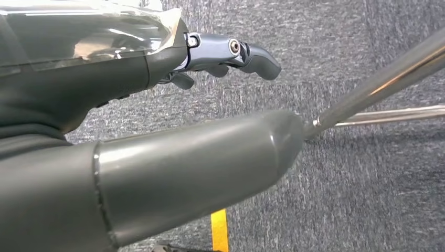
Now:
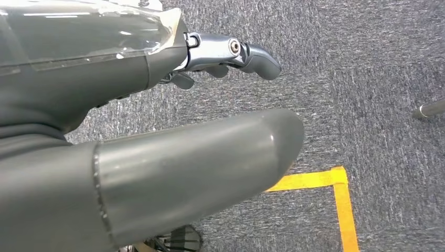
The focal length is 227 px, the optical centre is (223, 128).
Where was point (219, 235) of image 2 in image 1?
out of view
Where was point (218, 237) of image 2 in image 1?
out of view
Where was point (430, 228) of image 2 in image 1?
out of view
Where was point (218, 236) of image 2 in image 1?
out of view
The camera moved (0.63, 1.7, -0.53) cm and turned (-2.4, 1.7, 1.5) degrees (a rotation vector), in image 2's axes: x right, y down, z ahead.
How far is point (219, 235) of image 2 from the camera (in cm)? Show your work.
Same point in image 1: out of view, so can't triangulate
Estimated depth: about 40.0 cm
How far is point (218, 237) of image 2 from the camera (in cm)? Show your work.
Same point in image 1: out of view, so can't triangulate
Estimated depth: about 39.9 cm
